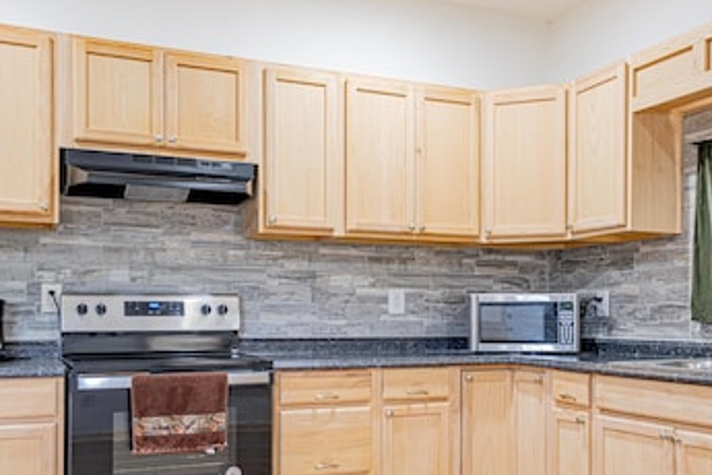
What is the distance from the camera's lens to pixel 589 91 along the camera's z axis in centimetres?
386

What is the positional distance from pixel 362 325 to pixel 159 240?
1080mm

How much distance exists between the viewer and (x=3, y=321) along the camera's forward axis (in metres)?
3.55

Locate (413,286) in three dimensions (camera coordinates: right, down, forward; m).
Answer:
(0.31, 0.26, 4.33)

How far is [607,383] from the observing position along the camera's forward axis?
3105mm

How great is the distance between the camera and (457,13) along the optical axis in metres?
4.51

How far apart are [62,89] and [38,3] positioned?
1.68 feet

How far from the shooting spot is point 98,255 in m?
3.78

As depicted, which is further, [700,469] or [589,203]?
[589,203]

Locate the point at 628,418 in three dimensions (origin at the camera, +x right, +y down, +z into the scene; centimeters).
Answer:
(104, 69, 299)

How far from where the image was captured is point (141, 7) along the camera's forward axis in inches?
154

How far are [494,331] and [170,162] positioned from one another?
1.75 meters

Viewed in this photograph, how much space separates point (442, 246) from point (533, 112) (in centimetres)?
86

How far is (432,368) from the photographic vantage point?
144 inches

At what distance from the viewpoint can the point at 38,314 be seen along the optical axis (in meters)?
3.67

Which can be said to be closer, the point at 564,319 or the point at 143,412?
the point at 143,412

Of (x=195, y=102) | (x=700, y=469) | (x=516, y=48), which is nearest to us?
(x=700, y=469)

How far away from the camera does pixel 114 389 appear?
3.13m

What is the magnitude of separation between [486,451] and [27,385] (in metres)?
1.96

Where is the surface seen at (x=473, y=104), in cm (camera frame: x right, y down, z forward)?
(60, -67, 417)

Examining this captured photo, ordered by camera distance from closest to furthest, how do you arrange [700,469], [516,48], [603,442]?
[700,469]
[603,442]
[516,48]

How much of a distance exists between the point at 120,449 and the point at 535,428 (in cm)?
176
